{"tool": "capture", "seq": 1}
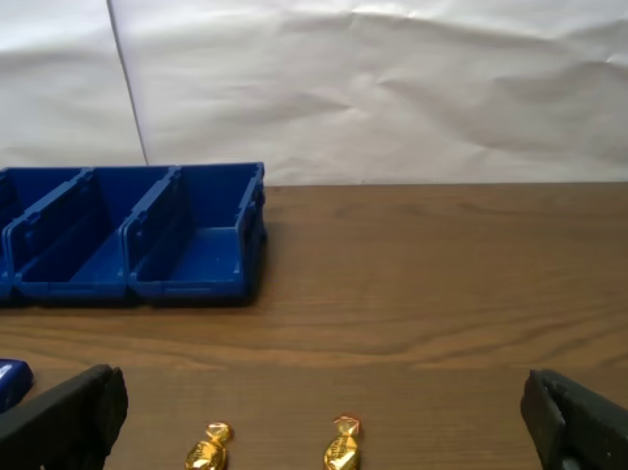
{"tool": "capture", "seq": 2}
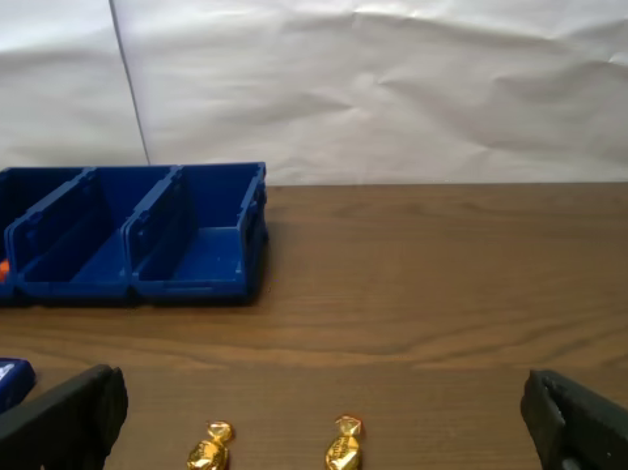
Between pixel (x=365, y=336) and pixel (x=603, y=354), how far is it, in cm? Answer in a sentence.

That's roughly 18.5 centimetres.

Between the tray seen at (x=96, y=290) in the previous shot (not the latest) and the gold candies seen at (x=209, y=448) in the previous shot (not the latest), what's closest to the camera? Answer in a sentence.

The gold candies are the nearer one.

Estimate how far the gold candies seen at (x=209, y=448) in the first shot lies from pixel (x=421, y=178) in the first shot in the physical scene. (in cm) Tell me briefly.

About 46.5 centimetres apart.

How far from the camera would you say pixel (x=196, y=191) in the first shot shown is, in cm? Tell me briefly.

Depth: 49.6 centimetres.

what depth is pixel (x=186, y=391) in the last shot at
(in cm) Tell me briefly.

Estimated at 31.2 centimetres.

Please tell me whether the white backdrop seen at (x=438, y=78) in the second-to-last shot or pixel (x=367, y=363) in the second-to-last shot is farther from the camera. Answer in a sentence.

The white backdrop seen at (x=438, y=78) in the second-to-last shot is more distant.

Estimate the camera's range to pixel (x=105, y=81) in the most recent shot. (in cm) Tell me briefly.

56.1 centimetres or so.

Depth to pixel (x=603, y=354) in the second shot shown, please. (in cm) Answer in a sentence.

It's about 32.3 centimetres away.

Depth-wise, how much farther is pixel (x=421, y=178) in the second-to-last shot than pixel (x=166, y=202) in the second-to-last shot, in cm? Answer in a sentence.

Pixel (x=421, y=178) in the second-to-last shot is farther by 17.8 centimetres.

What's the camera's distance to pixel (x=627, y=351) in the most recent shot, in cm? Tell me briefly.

Maybe 32.4 centimetres.

